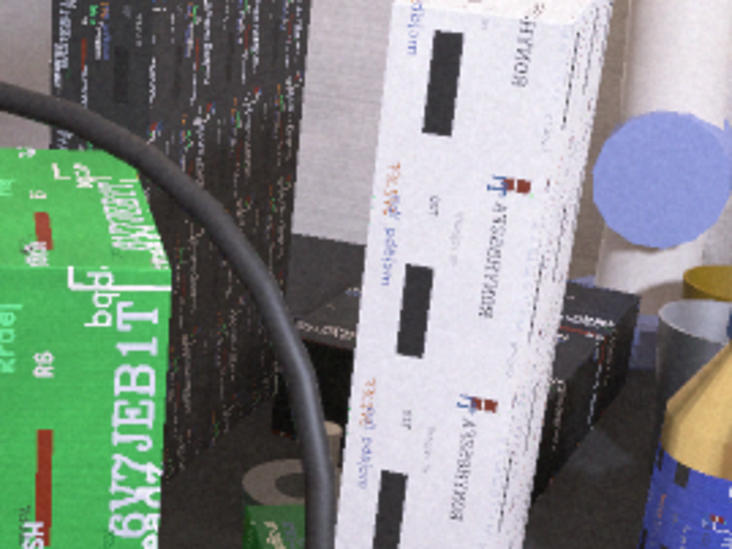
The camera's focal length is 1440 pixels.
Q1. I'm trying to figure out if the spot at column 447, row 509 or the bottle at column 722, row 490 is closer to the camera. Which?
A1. The spot at column 447, row 509 is the nearer one.

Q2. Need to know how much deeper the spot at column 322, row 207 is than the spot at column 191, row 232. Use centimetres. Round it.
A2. About 52 centimetres.

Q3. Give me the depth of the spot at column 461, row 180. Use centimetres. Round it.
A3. It's roughly 46 centimetres from the lens.

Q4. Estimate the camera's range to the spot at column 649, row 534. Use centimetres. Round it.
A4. 67 centimetres.

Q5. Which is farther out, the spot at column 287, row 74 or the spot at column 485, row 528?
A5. The spot at column 287, row 74 is the more distant one.

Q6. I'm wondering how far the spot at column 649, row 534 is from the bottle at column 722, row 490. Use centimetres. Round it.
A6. Somewhere around 5 centimetres.

